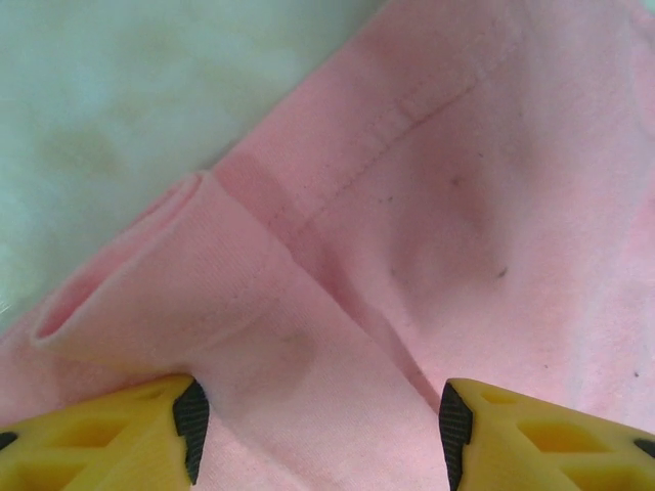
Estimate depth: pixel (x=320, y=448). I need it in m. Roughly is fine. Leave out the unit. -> 0.10
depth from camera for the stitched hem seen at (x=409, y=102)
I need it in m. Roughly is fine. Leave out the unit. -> 0.10
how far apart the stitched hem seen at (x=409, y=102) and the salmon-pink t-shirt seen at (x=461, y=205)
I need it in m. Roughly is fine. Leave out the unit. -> 0.03
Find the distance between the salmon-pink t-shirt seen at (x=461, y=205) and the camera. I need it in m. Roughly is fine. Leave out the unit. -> 0.11
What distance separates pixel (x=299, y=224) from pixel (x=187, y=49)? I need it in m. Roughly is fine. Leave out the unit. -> 0.04
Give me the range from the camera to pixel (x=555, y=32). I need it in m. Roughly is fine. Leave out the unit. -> 0.10
